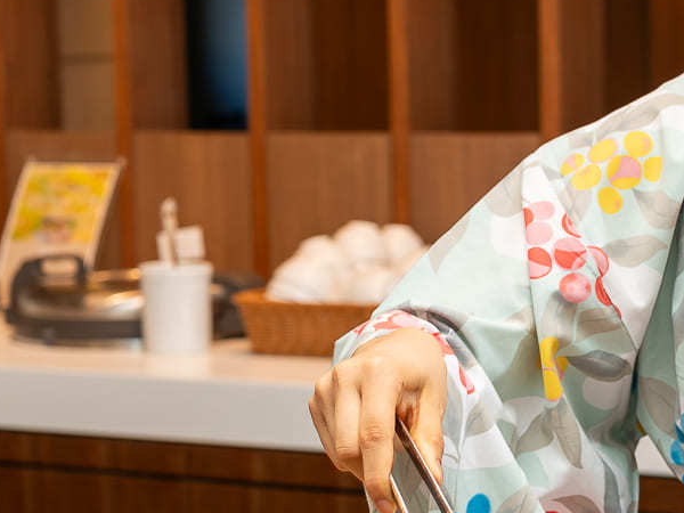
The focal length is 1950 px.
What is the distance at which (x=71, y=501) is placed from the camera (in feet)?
10.4

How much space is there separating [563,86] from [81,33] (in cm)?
503

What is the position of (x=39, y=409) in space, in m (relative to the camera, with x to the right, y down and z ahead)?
(-0.49, 0.25, 3.15)

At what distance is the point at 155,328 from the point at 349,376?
2.01 meters

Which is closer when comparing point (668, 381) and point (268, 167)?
point (668, 381)

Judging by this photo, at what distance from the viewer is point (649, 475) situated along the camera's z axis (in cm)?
271

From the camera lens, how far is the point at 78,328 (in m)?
3.30

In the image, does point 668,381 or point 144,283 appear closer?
point 668,381

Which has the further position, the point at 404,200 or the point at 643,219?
the point at 404,200

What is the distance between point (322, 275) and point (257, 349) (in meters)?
0.17

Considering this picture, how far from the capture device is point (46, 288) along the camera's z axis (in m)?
3.38

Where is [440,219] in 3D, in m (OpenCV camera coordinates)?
(0.18, -0.07, 3.50)

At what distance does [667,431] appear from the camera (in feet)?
4.70

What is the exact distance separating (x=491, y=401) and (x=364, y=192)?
217 cm

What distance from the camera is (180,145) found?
12.3ft

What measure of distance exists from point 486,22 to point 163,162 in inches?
110

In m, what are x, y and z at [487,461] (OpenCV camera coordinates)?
(0.11, 0.15, 1.41)

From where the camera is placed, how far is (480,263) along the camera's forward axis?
1.42 metres

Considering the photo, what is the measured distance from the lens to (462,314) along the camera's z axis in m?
1.41

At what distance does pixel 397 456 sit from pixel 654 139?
292 mm

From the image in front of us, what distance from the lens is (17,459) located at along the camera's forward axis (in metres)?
3.20
